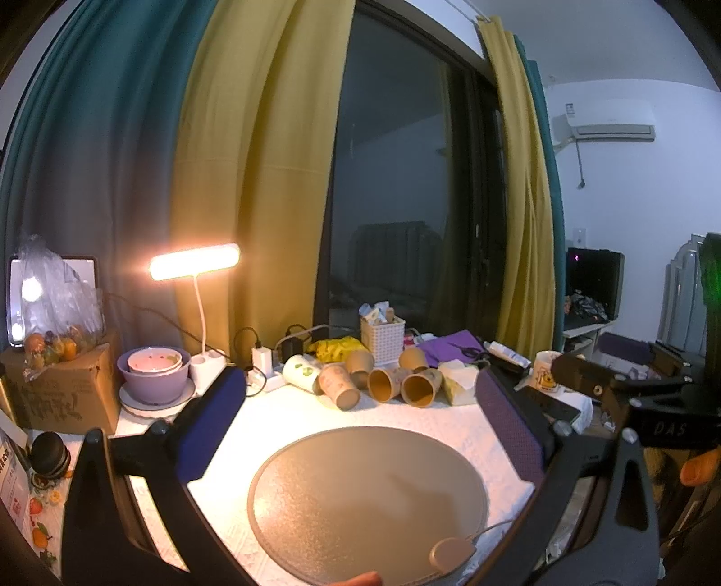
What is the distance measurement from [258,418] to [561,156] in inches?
81.01

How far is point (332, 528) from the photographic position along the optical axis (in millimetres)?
231

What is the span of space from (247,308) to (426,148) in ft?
2.834

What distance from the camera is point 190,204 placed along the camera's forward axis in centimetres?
43.7

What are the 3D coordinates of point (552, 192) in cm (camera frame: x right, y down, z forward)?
(78.3, -40.9, 86.3)

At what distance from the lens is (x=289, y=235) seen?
0.604 meters

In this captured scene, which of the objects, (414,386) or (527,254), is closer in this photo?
(414,386)

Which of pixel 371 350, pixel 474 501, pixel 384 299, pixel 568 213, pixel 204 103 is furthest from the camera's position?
pixel 568 213

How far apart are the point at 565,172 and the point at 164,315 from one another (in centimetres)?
211.7

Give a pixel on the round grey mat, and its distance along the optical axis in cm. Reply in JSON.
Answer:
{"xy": [367, 496], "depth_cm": 29.3}

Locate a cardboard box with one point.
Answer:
(58,387)

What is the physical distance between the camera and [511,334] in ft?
3.996

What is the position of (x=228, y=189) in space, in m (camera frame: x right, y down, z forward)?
(-0.259, -0.205, 0.476)

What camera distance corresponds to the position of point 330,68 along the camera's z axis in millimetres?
483

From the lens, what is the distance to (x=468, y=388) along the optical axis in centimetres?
51.2

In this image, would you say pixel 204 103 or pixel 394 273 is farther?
pixel 394 273

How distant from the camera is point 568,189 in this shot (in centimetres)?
133.6

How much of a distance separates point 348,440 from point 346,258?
526 millimetres

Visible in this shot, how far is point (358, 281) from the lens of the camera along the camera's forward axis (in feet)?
2.798
